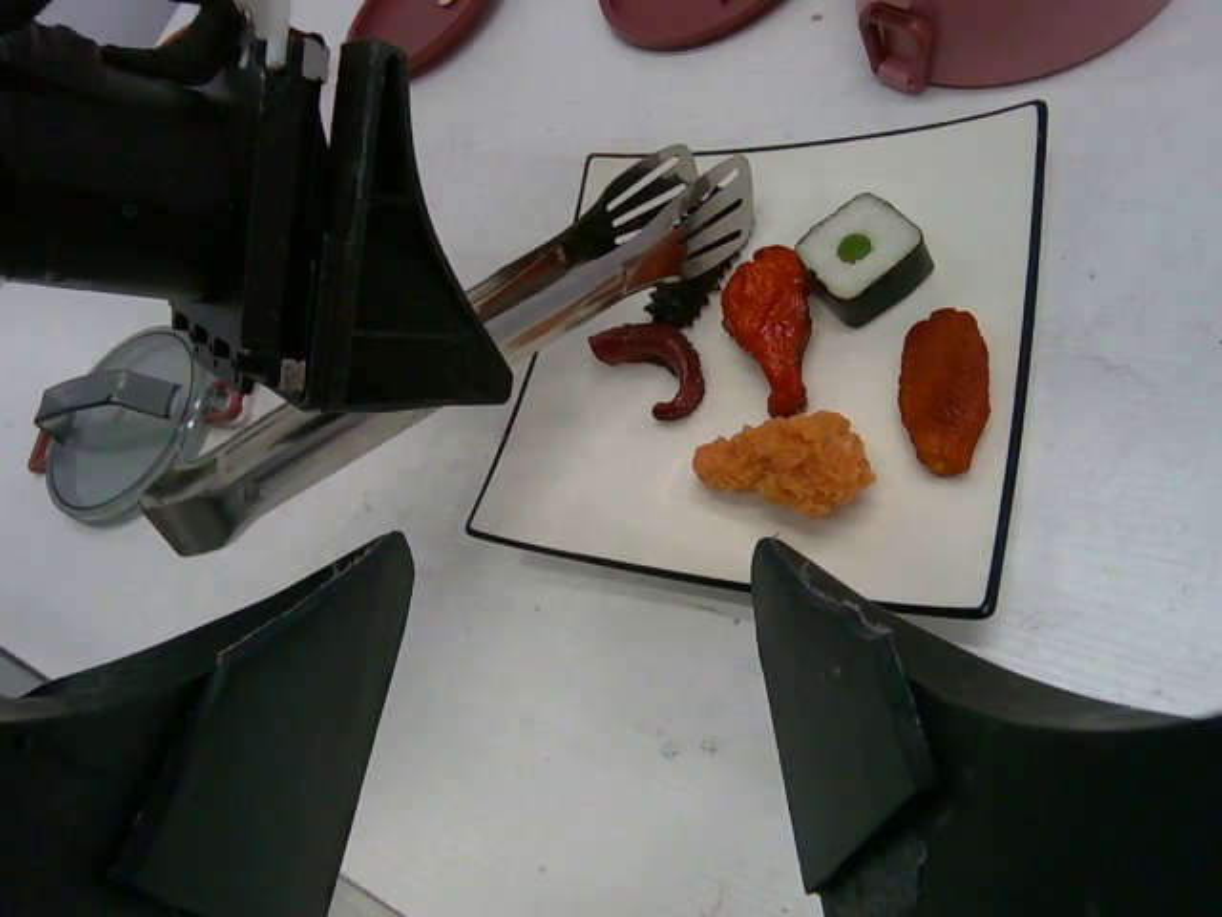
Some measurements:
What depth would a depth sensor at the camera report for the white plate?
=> 33.2 cm
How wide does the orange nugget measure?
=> 3.5 cm
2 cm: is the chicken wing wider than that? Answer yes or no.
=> Yes
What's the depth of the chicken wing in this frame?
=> 26.9 cm
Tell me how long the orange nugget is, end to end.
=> 5.8 cm
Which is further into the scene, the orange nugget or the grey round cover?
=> The grey round cover
